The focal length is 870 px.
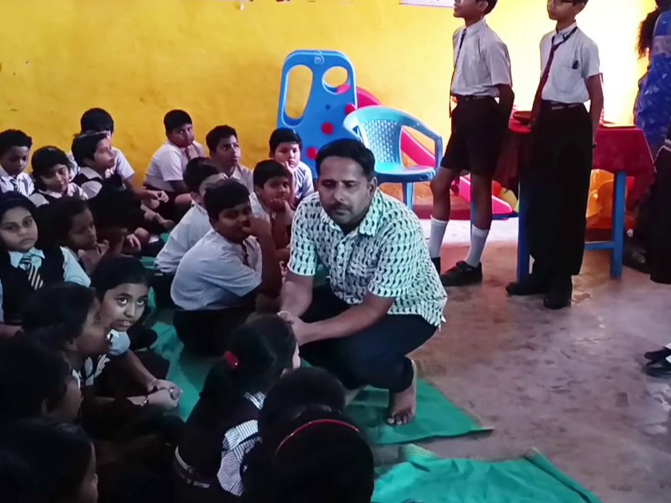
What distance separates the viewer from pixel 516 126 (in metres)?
3.94

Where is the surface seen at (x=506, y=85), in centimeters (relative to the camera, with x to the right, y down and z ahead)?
(77, -74, 385)

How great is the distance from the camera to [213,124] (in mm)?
5128

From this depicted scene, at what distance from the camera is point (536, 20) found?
5435 mm

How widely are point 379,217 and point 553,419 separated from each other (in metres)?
0.84

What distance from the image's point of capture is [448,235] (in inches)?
195

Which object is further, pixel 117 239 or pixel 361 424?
pixel 117 239

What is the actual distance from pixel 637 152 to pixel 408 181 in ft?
3.86

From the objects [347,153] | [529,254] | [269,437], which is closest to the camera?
[269,437]

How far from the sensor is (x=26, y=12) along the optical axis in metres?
4.75

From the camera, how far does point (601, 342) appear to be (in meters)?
3.28

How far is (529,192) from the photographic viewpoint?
3.80m

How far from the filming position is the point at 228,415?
5.77ft

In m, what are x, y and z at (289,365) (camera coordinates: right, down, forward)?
(-0.10, 0.25, 1.92)

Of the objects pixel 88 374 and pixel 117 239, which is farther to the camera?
pixel 117 239

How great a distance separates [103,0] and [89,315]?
3.09 meters

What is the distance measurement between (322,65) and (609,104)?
2.03 m

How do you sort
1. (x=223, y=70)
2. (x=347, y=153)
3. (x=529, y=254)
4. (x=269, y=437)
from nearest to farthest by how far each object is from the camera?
(x=269, y=437) < (x=347, y=153) < (x=529, y=254) < (x=223, y=70)

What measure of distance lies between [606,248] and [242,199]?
2054mm

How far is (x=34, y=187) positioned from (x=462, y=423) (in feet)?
7.17

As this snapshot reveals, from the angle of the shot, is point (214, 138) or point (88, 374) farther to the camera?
point (214, 138)

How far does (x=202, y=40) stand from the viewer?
500cm

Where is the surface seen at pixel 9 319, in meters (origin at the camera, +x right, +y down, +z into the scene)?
(-0.96, 0.20, 2.61)
